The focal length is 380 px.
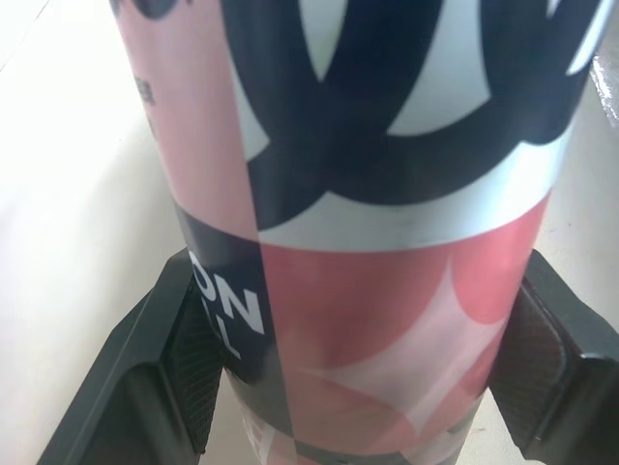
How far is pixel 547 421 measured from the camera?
6.0 centimetres

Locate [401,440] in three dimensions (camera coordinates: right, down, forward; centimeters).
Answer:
(1.5, 3.4, 6.1)

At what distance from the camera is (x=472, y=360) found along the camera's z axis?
0.059 meters

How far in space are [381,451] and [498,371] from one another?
0.027 m

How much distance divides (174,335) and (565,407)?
0.061m

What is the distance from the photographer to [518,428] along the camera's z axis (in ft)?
0.216

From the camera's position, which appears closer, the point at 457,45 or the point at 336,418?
the point at 457,45

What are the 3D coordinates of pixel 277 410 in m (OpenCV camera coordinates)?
(-0.006, 0.030, 0.063)

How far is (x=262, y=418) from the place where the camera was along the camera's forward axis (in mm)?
67

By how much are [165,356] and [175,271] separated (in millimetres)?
17

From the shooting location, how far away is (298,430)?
0.063m

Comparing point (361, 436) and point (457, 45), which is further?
point (361, 436)

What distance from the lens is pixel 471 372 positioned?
60mm

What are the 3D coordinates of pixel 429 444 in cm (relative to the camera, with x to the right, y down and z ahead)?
(2.0, 3.7, 6.5)

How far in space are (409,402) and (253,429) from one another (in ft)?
0.111

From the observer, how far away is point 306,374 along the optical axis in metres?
0.056

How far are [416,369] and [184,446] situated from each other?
41 millimetres

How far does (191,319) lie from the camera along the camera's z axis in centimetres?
6.3

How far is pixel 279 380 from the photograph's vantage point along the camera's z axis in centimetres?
5.9
